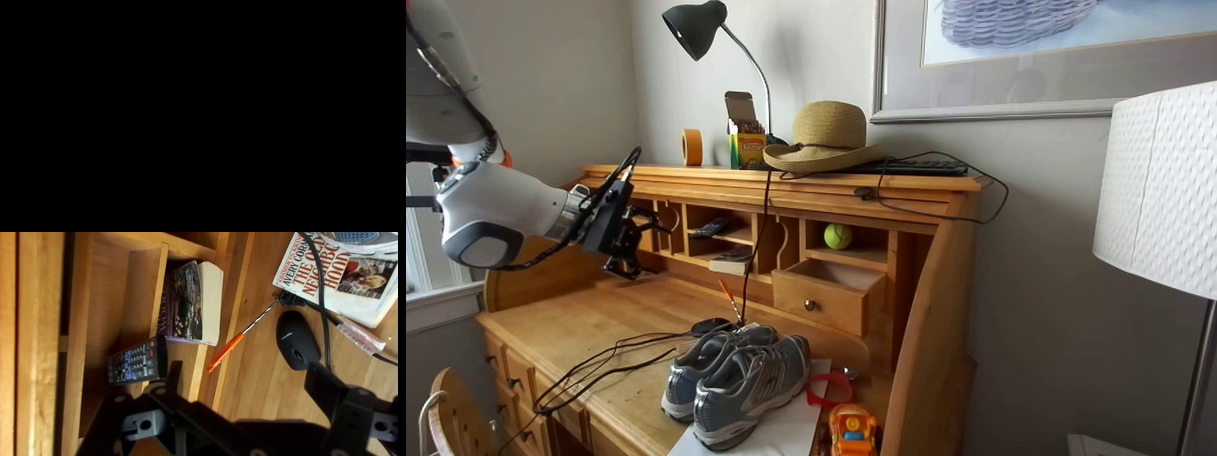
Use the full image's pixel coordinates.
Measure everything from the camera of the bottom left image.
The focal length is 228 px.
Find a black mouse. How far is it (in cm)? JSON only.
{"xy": [296, 339], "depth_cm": 36.9}
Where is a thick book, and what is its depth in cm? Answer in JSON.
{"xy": [193, 303], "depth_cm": 31.9}
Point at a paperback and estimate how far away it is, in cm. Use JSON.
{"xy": [338, 275], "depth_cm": 32.8}
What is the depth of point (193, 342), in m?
0.350
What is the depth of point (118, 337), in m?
0.431
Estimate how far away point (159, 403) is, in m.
0.106
